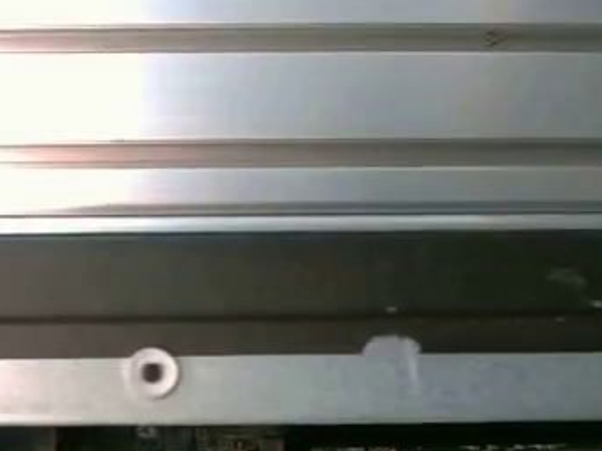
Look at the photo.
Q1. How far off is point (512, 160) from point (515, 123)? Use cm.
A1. 1.3 centimetres

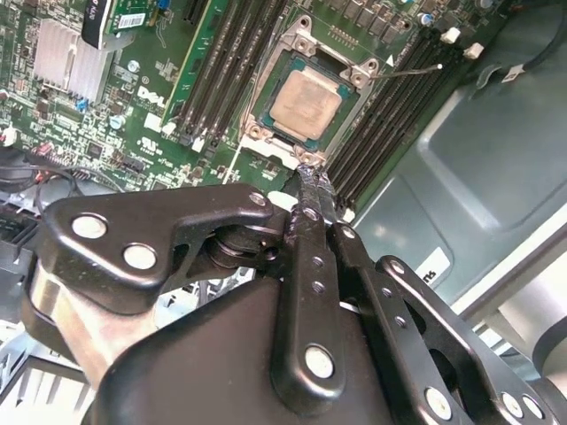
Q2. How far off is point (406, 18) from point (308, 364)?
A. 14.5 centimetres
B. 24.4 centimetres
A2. B

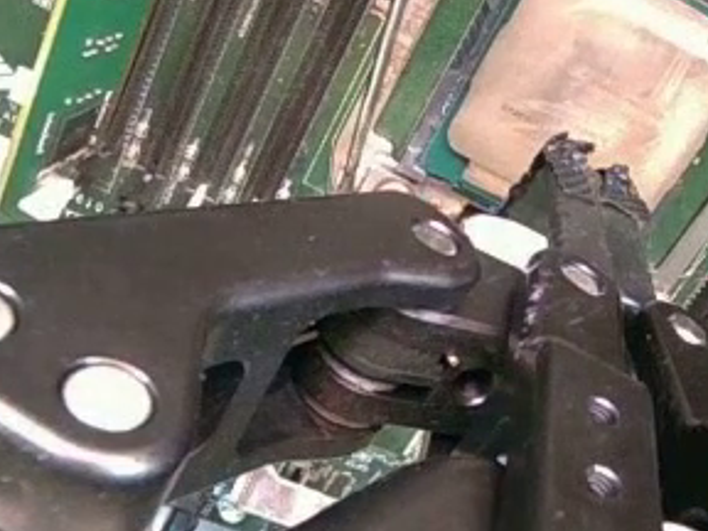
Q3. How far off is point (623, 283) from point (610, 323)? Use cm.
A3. 2.2 centimetres

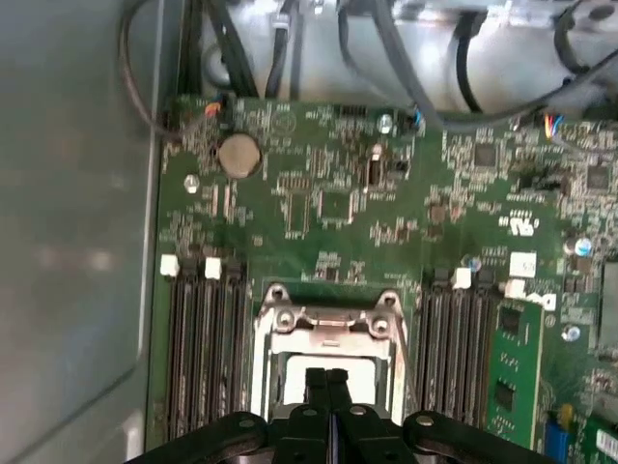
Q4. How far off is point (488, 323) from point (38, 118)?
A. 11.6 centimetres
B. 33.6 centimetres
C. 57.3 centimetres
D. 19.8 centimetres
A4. D

